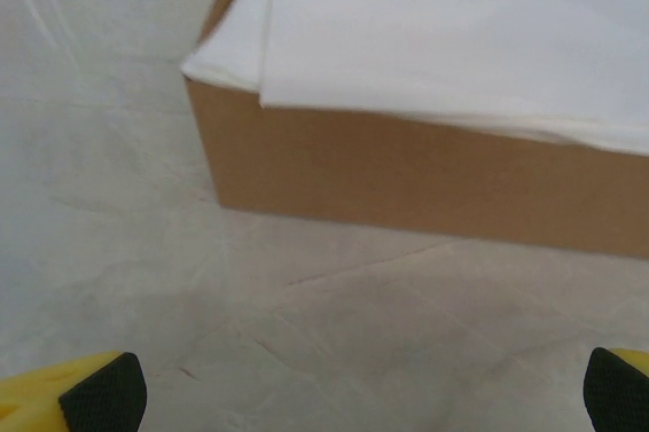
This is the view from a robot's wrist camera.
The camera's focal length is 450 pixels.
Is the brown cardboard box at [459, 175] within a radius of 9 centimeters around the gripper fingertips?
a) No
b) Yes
b) Yes
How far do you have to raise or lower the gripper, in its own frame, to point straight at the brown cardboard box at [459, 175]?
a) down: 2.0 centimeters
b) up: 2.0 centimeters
b) up: 2.0 centimeters
